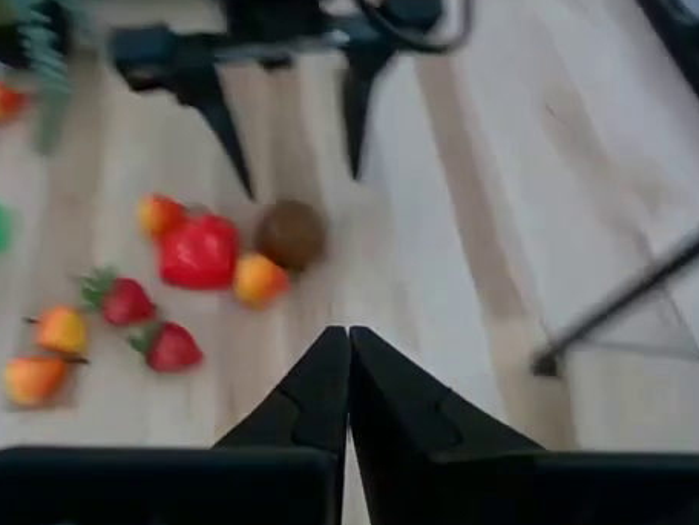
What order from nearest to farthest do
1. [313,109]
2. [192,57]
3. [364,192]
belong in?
[192,57], [364,192], [313,109]

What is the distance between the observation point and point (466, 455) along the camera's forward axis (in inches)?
2.25

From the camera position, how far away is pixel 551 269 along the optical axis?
0.361m

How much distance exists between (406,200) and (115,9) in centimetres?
34.7

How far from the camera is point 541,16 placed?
1.593ft

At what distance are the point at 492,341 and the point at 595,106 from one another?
23.7 cm

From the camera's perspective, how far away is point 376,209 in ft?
1.229

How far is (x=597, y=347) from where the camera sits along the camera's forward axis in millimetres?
287

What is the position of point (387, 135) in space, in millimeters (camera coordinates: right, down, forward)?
(30, -103, 408)

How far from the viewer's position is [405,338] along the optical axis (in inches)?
12.99

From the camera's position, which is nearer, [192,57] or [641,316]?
[192,57]

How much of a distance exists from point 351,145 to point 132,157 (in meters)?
0.201

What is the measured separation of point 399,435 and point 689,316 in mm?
357

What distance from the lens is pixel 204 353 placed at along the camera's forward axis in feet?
1.035

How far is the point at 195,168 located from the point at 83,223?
0.094m

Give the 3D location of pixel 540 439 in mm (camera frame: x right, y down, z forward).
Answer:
(113, 105, 307)

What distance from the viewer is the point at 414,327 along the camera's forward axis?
334mm

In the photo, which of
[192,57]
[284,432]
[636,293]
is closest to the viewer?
[284,432]

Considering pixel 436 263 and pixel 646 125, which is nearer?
pixel 436 263

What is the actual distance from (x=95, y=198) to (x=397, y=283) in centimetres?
23.6

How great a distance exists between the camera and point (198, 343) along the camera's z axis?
0.318 meters

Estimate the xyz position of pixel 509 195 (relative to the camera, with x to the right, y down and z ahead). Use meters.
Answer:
(0.120, -0.050, 0.388)
